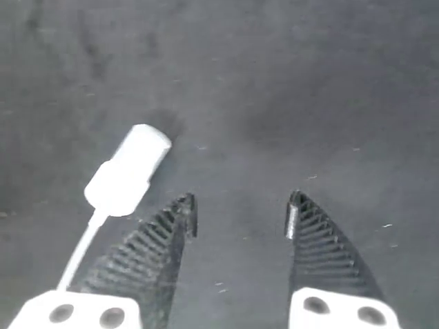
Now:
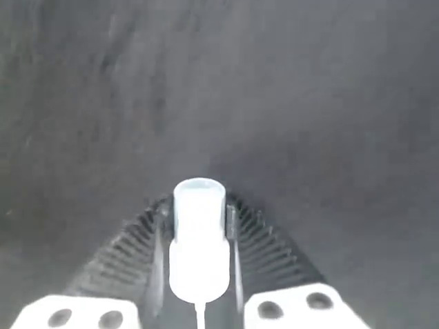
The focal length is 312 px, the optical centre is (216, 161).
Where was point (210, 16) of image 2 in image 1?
out of view
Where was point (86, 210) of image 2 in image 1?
[62, 168]
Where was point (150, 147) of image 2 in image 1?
[94, 96]
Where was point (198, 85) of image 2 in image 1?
[114, 25]
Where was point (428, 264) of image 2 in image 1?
[382, 142]
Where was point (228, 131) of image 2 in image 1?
[155, 61]
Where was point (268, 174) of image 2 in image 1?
[203, 92]
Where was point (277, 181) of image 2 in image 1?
[213, 97]
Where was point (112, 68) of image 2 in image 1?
[39, 32]
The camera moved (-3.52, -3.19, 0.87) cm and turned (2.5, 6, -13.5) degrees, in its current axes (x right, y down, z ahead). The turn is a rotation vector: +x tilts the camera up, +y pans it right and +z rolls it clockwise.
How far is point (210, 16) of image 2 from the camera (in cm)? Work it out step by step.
Same point in image 1: out of view, so can't triangulate
Depth by eye: about 11.2 cm
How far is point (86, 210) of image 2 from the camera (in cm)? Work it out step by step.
Same point in image 1: (62, 168)
Lens distortion: small
With the camera's turn undone = (62, 168) rotated by (-2.5, -6, 13.5) degrees = (21, 140)
Shift in y = 140 - 210 = -70 px
Pixels from centre = 140 - 161 = -21 px
Depth = (focal length * move down - pixels from centre * move ahead) / shift = (312 * (-3.19) - (-21) * 0.87) / (-70) = (-995.28 - (-18.27)) / (-70) = -977.01 / (-70) = 14.0 cm
